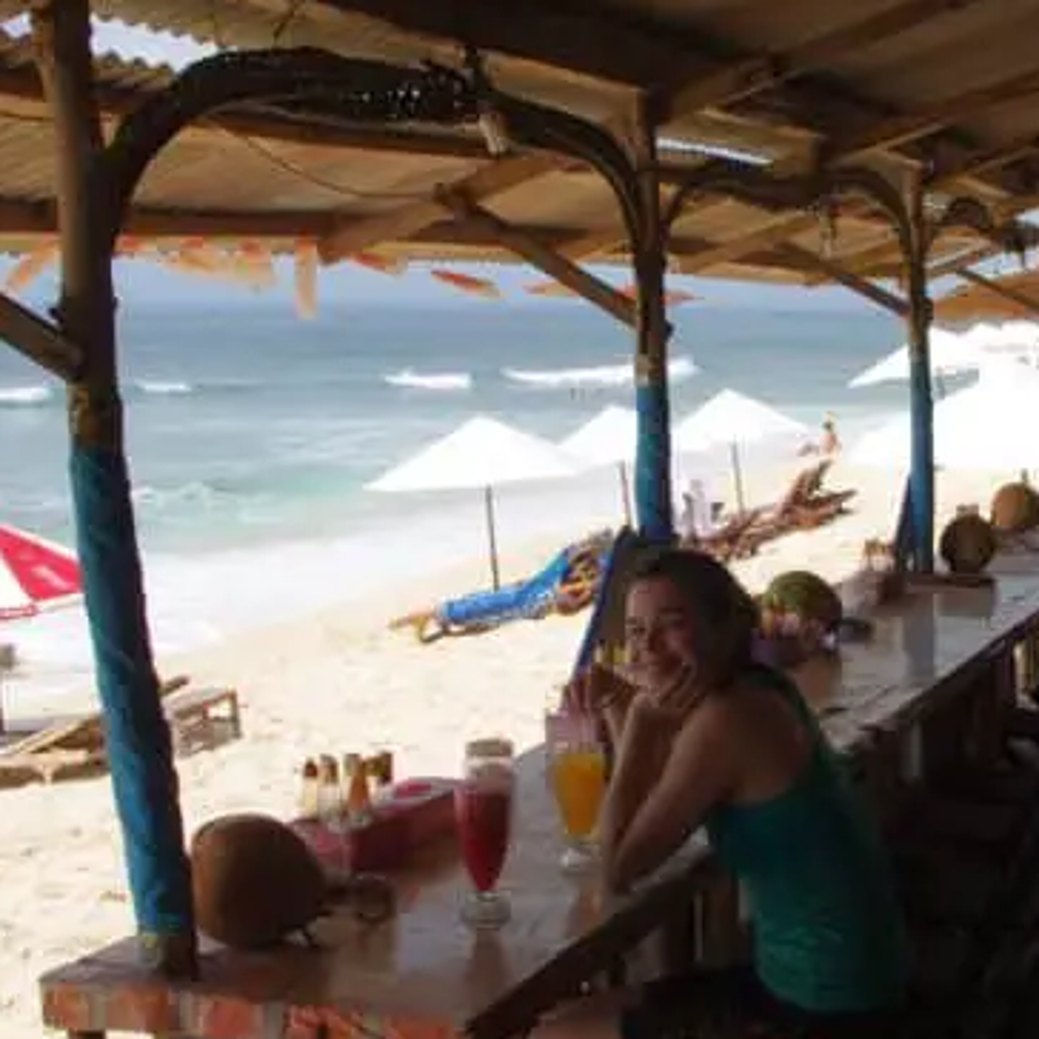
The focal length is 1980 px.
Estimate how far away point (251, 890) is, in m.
2.734
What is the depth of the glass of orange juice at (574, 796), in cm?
312.7
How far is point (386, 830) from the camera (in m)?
3.151
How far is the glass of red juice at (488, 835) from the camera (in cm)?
287.5
